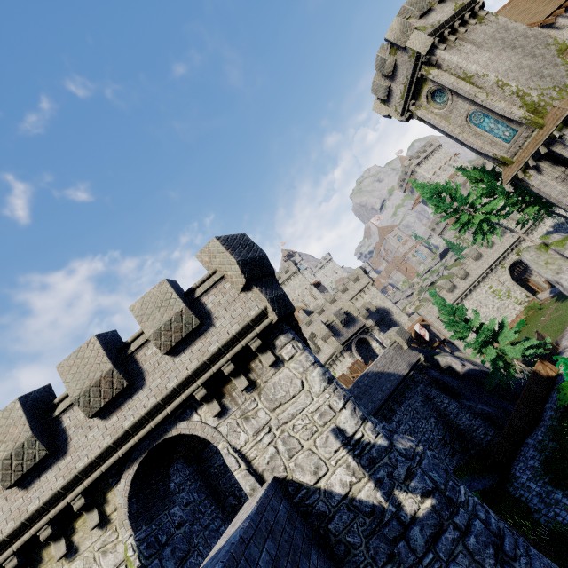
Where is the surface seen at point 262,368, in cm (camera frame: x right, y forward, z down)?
(-62, 814, 243)

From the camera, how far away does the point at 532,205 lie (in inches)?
1100

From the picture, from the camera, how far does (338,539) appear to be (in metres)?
6.58

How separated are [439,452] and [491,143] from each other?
2493 cm

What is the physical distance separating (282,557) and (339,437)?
2.99m

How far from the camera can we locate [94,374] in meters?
7.73

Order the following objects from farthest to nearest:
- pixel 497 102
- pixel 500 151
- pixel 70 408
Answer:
pixel 500 151 → pixel 497 102 → pixel 70 408

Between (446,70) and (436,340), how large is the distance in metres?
37.5

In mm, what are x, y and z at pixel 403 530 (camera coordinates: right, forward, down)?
(2679, 6375, 5528)

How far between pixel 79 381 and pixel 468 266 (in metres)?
51.2

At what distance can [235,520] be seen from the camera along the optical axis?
577 cm

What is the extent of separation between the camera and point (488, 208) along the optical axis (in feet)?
88.2

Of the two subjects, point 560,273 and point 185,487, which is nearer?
point 185,487

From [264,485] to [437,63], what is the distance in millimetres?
29758

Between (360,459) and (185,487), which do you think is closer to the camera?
(360,459)

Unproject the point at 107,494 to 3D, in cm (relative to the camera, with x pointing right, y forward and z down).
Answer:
(-470, 758, 562)

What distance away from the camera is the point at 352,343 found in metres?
31.3

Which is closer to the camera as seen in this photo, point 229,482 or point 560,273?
point 229,482

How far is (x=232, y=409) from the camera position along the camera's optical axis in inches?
310

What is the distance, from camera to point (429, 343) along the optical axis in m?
47.9

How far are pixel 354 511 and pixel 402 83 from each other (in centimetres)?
3058

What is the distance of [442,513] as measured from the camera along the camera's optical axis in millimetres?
6348

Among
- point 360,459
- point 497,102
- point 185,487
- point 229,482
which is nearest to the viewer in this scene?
point 360,459
